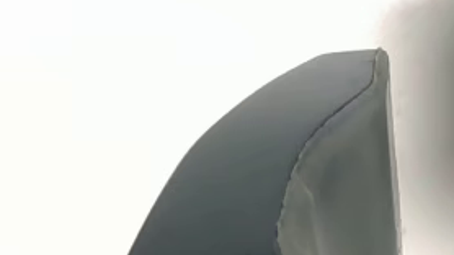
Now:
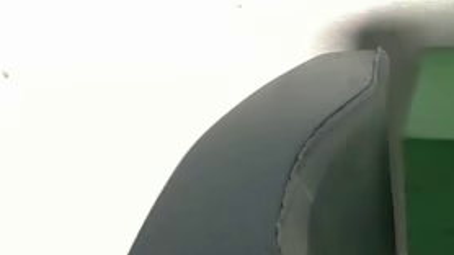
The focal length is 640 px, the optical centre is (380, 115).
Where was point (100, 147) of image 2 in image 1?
[238, 20]
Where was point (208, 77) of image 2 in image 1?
out of view
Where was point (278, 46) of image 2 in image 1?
out of view
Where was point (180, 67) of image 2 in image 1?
out of view
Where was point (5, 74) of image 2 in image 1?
out of view
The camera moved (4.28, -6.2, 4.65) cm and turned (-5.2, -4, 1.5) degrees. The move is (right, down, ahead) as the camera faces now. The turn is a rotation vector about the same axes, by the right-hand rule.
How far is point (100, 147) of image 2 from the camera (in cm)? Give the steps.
Same point in image 1: (238, 20)
Lens distortion: small
Without the rotation = (238, 20) rotated by (5.2, 4, -1.5) degrees = (279, -35)
Shift in y = -35 - 147 = -182 px
Pixels from centre = -35 - 115 = -150 px
Depth = (focal length * move down - pixels from centre * move ahead) / shift = (640 * (-6.2) - (-150) * 4.65) / (-182) = (-3968 - (-697.5)) / (-182) = -3270.5 / (-182) = 18.0 cm
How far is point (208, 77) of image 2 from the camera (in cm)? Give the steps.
Same point in image 1: out of view, so can't triangulate
Depth ~ 15.9 cm
